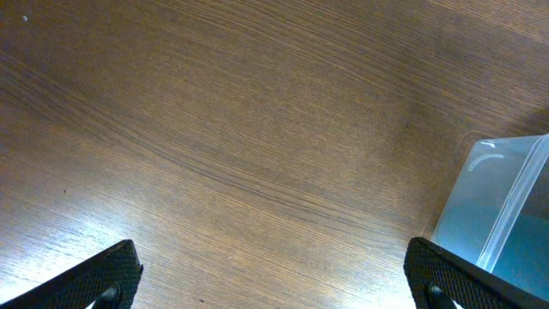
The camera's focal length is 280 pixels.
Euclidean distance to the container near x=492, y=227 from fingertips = 20.1 centimetres
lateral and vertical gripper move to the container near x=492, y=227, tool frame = right: 16.5 centimetres and down: 6.8 centimetres
